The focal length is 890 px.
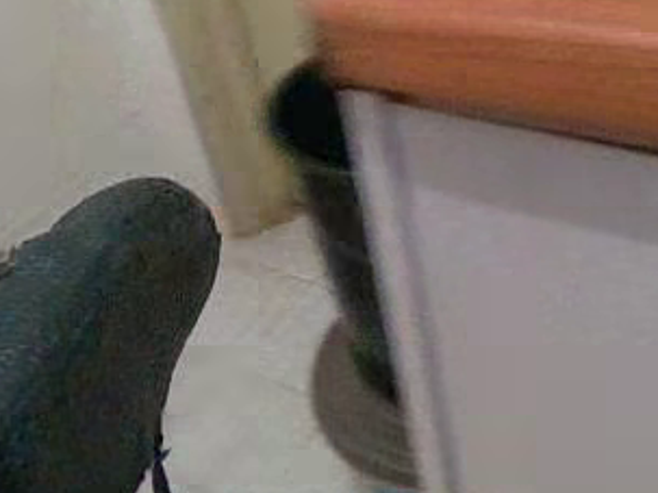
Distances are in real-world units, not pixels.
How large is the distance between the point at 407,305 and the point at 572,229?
114 mm

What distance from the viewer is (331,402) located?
2.688ft

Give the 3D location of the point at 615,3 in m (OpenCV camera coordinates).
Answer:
(0.090, -0.076, 0.264)

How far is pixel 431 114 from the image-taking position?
31.5 centimetres

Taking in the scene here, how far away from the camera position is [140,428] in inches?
3.38

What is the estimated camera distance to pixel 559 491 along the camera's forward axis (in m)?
0.437

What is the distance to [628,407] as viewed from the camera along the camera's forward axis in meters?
0.363

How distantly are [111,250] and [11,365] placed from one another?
0.058ft

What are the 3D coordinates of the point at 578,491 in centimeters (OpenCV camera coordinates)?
(12.1, 11.8, 42.6)

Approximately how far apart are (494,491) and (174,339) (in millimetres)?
411

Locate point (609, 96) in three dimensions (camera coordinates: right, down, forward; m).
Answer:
(0.085, -0.045, 0.258)

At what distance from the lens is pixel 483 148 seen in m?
0.314

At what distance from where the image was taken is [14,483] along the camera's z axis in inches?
2.50

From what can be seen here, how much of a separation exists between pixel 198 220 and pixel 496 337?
0.302m

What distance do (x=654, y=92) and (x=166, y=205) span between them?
194mm

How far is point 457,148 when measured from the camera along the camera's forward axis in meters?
0.322

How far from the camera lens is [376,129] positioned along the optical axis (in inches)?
13.43
